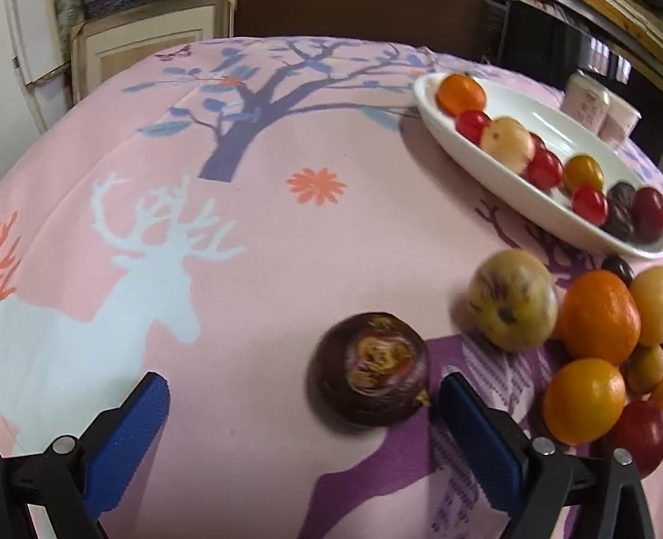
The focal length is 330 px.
(1) As seen in the photo, which lies farther from the camera: the surface at (x=285, y=496) or the surface at (x=216, y=61)?
Solution: The surface at (x=216, y=61).
(2) Now determine: the surface at (x=86, y=318) or the surface at (x=398, y=259), which is farther from the camera?
Solution: The surface at (x=398, y=259).
(3) Where along the depth axis is the surface at (x=470, y=399), counting from the camera?
Solution: 94mm.
(4) What is the depth value of the surface at (x=47, y=258)?
Solution: 126mm.
